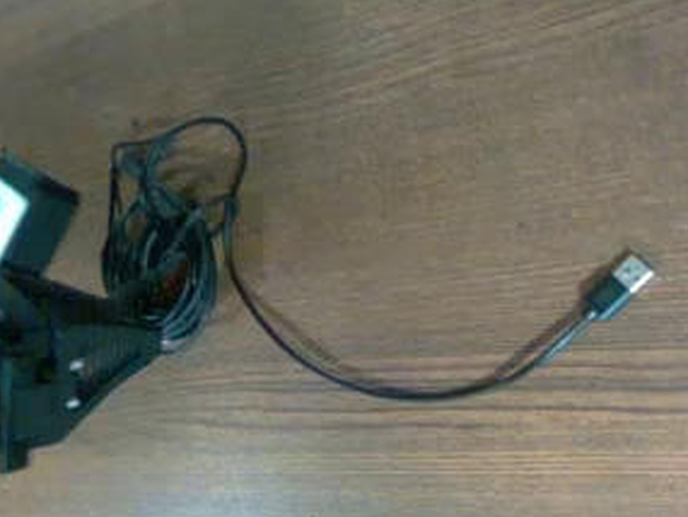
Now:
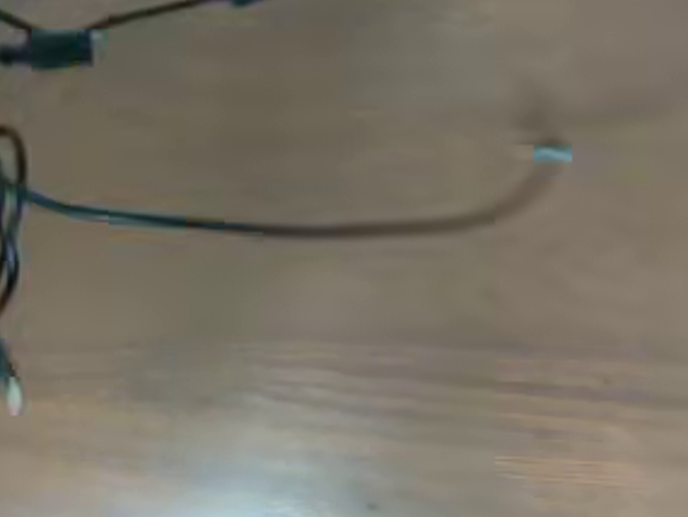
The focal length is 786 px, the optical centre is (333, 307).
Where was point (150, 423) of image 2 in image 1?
[92, 467]
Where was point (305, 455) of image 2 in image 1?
[247, 479]
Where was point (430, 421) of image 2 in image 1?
[364, 431]
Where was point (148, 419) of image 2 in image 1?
[89, 462]
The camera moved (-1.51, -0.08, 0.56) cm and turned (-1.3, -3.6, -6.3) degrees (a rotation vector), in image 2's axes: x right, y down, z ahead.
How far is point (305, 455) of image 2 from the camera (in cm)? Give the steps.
Match in image 1: (247, 479)
Lens distortion: small
With the camera's turn undone = (247, 479) rotated by (1.3, 3.6, 6.3) degrees = (280, 452)
Parallax in x = 280 − 305 = -25 px
Pixels from centre = 280 − 333 = -53 px
Depth = (focal length × move right − pixels from centre × move ahead) / parallax = (786 × (-1.51) − (-53) × 0.56) / (-25) = (-1186.86 − (-29.68)) / (-25) = -1157.18 / (-25) = 46.3 cm
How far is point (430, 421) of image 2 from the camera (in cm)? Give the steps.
Match in image 1: (364, 431)
Lens distortion: small
With the camera's turn undone = (364, 431) rotated by (1.3, 3.6, 6.3) degrees = (401, 419)
Parallax in x = 401 − 430 = -29 px
Pixels from centre = 401 − 333 = 68 px
Depth = (focal length × move right − pixels from centre × move ahead) / parallax = (786 × (-1.51) − 68 × 0.56) / (-29) = (-1186.86 − 38.08) / (-29) = -1224.94 / (-29) = 42.2 cm
